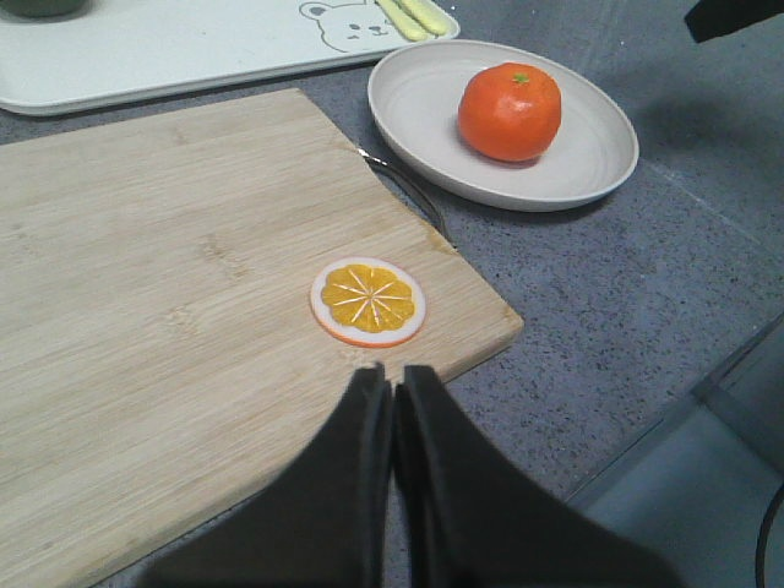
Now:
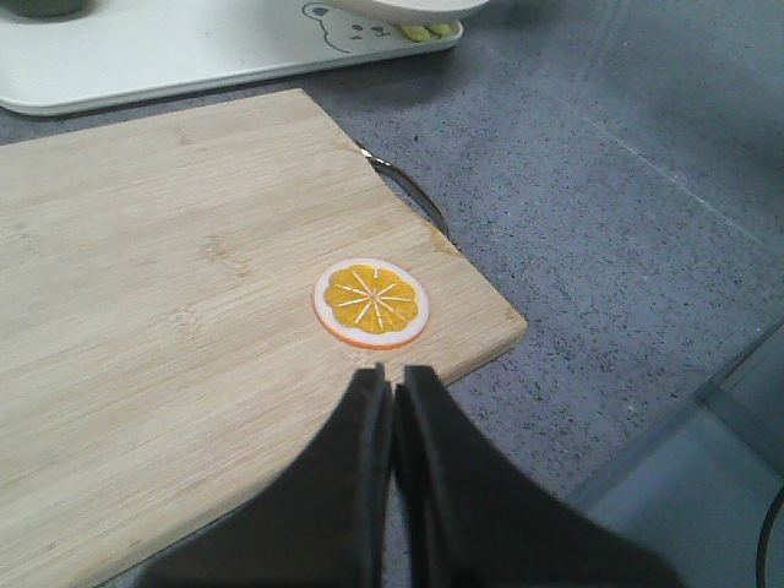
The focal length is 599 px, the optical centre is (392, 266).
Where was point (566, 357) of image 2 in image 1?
[563, 355]
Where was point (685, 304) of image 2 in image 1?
[681, 302]
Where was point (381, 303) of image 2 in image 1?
[378, 302]
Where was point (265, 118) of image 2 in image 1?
[262, 117]
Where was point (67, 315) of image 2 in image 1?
[65, 314]
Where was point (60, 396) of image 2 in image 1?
[57, 395]
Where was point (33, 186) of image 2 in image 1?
[30, 186]
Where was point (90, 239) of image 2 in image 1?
[87, 239]
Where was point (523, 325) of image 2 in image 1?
[520, 323]
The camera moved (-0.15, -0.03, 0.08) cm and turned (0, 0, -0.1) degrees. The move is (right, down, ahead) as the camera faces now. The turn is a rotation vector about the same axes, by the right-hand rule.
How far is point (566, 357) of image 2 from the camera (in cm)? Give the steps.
In image 1: (563, 355)
Lens distortion: small
With the camera's turn undone = (563, 355) rotated by (0, 0, 0.1) degrees = (563, 355)
Disparity in x = 563 - 566 = -3 px, too small to triangulate
Estimated depth ~ 32.1 cm
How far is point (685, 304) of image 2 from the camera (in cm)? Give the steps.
In image 1: (681, 302)
Lens distortion: small
With the camera's turn undone = (681, 302) rotated by (0, 0, 0.1) degrees = (681, 303)
Disparity in x = 681 - 685 = -4 px, too small to triangulate
Estimated depth ~ 36.6 cm
